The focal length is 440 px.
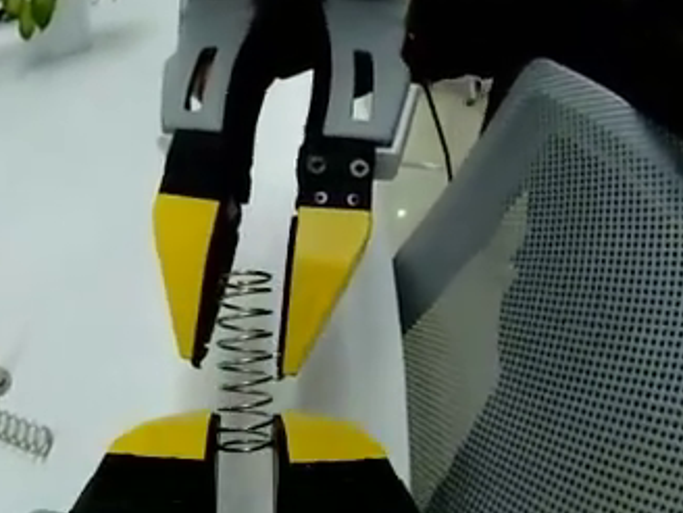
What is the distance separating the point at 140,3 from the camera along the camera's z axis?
1020 millimetres

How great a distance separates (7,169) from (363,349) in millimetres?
363

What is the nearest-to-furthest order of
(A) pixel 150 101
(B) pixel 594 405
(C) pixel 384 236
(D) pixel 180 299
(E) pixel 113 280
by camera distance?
(D) pixel 180 299
(B) pixel 594 405
(E) pixel 113 280
(C) pixel 384 236
(A) pixel 150 101

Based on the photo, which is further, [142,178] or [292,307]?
[142,178]

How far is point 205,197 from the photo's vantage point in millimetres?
121

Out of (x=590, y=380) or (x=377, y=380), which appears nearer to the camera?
(x=590, y=380)

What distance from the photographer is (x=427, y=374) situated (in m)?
0.26

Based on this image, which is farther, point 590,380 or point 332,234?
point 590,380

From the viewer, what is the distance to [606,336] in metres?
0.17

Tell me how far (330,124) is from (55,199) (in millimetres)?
290

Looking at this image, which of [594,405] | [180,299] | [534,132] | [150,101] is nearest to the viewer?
[180,299]

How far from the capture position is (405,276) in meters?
0.31

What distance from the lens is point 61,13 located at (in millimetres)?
534

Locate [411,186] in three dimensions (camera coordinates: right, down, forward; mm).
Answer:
(299, -287, 1835)

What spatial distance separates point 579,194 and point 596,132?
3.3cm

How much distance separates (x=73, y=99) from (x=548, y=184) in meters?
0.54

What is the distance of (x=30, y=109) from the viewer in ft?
1.41

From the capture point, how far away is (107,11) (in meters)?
0.94

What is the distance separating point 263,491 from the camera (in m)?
0.18

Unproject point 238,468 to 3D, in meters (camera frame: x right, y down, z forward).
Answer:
(-0.043, 0.098, 0.183)

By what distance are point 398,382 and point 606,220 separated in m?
0.14

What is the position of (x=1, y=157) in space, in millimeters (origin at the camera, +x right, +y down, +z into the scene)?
(-342, -95, 342)

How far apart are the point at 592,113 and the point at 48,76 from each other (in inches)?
27.42
